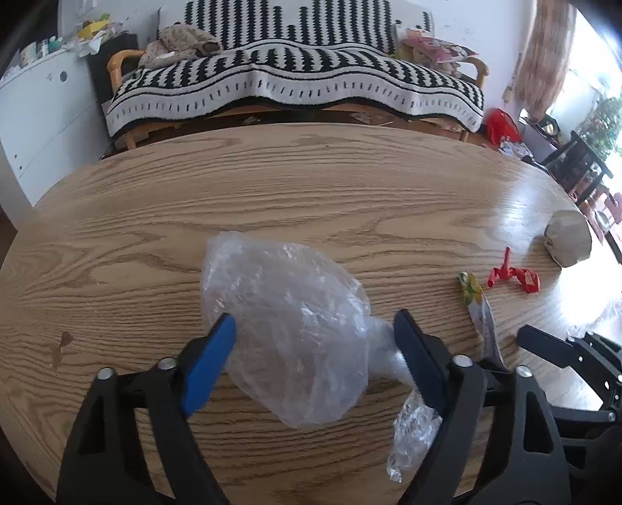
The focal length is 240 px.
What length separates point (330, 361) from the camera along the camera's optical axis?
95 millimetres

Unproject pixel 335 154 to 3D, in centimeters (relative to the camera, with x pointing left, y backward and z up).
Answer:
(-2.6, -24.5, 10.6)

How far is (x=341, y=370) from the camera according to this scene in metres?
0.093

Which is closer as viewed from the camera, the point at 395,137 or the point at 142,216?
the point at 142,216

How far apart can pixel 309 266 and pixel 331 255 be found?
1.64 inches

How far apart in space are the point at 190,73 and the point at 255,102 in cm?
28.0

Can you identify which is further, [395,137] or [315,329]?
[395,137]

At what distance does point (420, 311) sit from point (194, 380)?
0.136 m

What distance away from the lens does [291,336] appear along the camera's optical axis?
103mm

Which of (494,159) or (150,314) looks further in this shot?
(494,159)

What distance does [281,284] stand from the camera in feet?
0.380

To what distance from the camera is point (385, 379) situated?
11.6 centimetres

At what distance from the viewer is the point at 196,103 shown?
65.0 cm

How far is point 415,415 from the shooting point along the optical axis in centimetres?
9.7

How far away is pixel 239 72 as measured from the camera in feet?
1.987

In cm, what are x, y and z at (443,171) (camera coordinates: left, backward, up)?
(-16.1, -24.9, 9.9)

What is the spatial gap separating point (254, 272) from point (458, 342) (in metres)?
0.137

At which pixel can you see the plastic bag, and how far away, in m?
[284,323], 0.106 m
